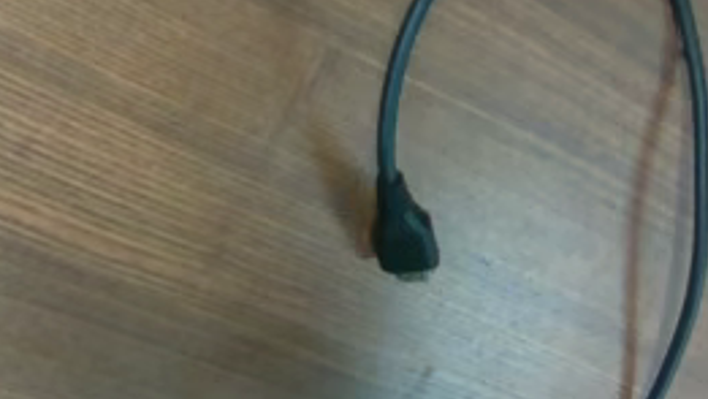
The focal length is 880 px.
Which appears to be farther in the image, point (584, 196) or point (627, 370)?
point (627, 370)

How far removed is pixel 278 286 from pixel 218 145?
0.06 meters

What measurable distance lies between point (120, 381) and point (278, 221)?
7.7cm

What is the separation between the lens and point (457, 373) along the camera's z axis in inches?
14.17

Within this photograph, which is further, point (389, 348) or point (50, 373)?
point (389, 348)

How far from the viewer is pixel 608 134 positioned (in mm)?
362

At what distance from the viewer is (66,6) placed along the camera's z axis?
0.838ft

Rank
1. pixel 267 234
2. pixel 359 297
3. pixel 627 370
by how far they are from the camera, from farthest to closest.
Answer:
pixel 627 370 > pixel 359 297 > pixel 267 234

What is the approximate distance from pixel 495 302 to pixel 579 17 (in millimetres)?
112

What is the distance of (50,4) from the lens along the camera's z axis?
253 mm

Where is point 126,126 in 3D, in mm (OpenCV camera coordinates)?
(-73, -23, 273)

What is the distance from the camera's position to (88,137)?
0.27 m

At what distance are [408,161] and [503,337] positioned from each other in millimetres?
88

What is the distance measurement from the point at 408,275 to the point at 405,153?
47 mm

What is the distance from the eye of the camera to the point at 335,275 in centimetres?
32.3

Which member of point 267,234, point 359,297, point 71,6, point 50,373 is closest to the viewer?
point 71,6

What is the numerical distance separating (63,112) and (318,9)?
9.1 cm

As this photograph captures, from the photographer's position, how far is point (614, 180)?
37.0cm

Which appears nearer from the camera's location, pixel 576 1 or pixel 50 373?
pixel 50 373

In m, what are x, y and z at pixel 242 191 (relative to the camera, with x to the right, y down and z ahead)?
(-0.038, -0.003, 0.298)

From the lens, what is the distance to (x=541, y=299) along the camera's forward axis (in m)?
0.37

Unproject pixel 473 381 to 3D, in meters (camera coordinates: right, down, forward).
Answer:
(0.045, 0.072, 0.364)

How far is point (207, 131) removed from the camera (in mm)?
287
